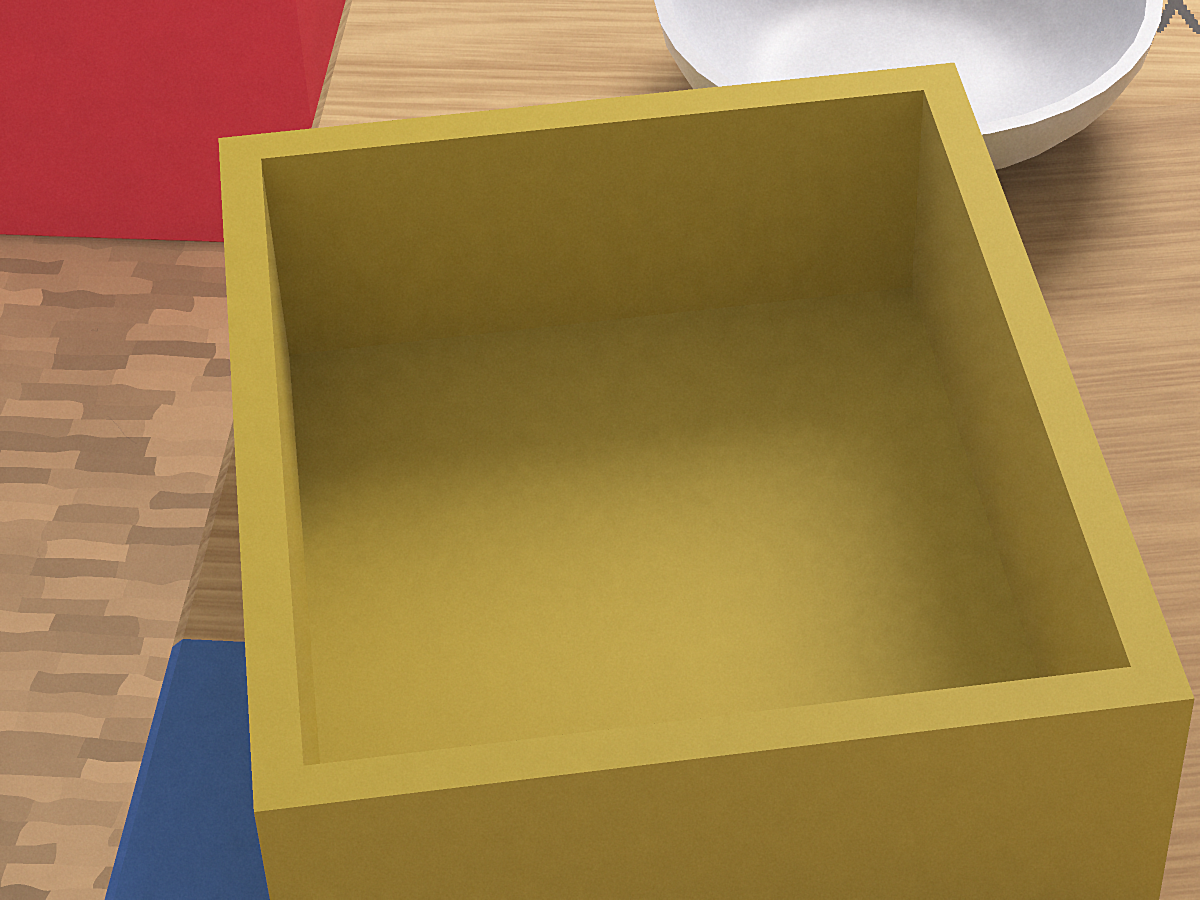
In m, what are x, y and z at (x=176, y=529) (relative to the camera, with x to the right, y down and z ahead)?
(-0.248, 0.047, 1.644)

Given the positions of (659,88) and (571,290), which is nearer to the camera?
(571,290)

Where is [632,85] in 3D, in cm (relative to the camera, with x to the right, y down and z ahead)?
(0.6, -7.2, 55.2)

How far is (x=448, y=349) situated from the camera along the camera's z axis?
1.614ft

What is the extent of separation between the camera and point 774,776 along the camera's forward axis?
37.2cm

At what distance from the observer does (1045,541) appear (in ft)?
1.372

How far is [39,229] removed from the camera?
183.6 centimetres

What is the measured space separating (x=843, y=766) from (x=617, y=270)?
141 mm

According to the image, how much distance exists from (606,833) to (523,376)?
0.129 meters

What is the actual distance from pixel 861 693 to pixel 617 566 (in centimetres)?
4.7

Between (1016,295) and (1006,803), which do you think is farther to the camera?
(1016,295)

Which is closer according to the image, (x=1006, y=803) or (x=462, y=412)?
(x=1006, y=803)

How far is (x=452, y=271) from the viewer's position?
484 millimetres

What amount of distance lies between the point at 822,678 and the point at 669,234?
9.1 cm

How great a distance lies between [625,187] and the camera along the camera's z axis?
18.76 inches

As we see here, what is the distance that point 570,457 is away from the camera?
47.1 centimetres

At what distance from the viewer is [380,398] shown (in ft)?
1.586
